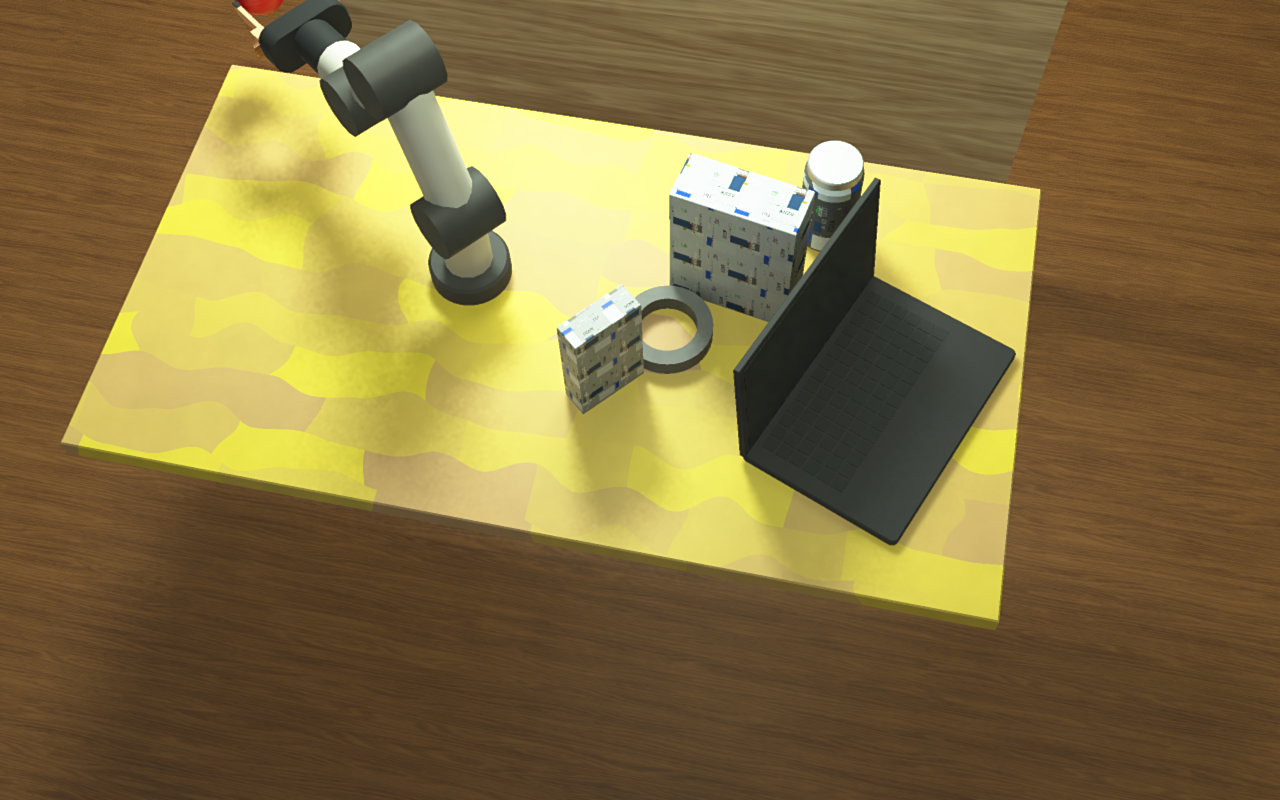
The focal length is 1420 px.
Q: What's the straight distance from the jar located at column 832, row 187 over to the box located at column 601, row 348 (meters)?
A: 0.35
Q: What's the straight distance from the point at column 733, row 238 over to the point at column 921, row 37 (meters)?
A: 0.69
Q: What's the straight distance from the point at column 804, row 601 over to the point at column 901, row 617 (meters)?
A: 0.16
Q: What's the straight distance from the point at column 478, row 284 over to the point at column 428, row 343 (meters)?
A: 0.10
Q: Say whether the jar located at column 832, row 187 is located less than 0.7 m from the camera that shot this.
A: No
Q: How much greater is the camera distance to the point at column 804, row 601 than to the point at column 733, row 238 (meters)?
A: 0.69
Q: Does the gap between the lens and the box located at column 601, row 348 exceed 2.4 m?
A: No
